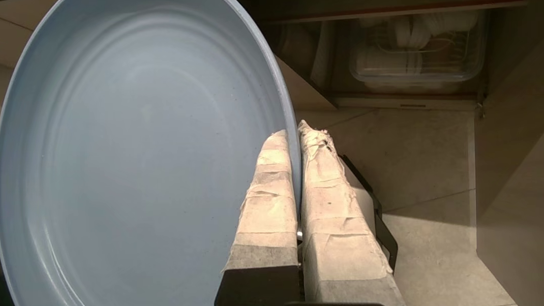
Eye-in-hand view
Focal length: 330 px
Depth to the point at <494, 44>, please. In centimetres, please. 72.2 centimetres.
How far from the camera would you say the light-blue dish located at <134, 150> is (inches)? 7.6 inches.
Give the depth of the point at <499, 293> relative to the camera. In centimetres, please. 94.3 centimetres.
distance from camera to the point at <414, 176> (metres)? 1.044 metres.
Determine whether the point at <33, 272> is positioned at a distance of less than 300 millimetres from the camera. Yep.
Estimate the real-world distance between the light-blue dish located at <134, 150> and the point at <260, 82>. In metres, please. 0.090 metres.
